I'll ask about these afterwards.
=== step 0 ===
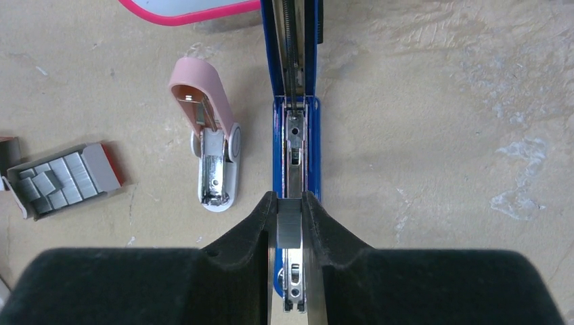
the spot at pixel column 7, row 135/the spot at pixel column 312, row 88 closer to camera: spot at pixel column 312, row 88
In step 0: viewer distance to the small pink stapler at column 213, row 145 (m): 0.19
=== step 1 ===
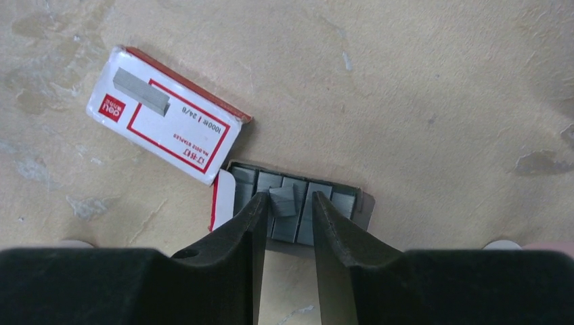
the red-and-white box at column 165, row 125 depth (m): 0.14
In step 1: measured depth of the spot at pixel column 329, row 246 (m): 0.08
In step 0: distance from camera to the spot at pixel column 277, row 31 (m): 0.13
